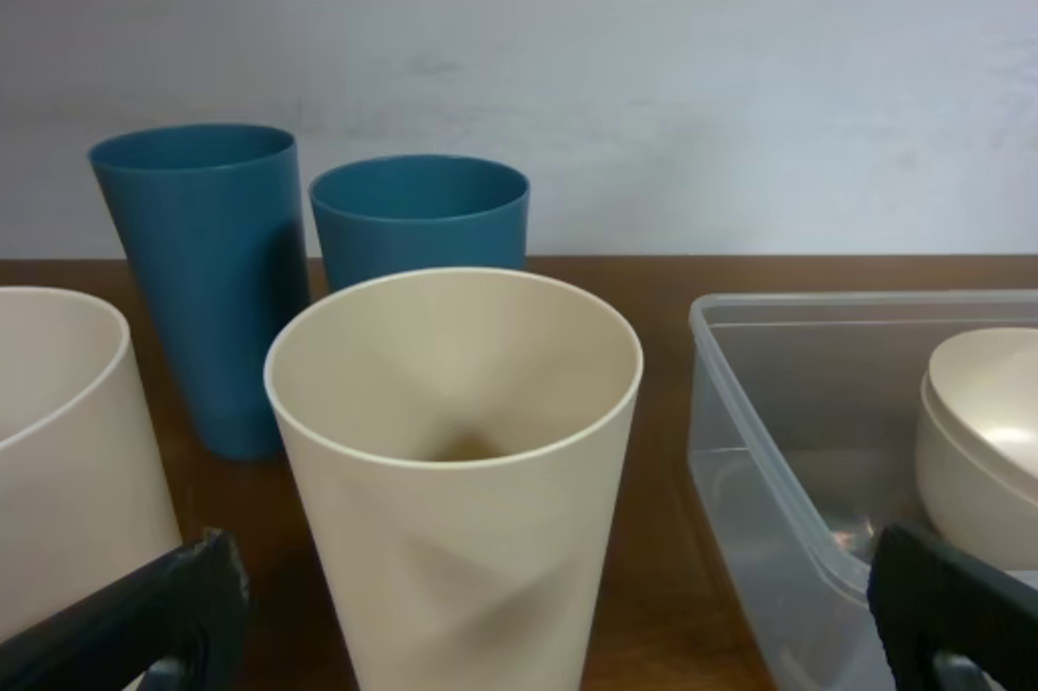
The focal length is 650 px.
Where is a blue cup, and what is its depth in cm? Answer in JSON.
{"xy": [199, 185], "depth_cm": 27.9}
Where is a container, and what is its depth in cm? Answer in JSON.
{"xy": [812, 358], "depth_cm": 35.8}
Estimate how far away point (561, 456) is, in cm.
14.0
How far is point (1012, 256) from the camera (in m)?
0.708
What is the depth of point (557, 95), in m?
0.579
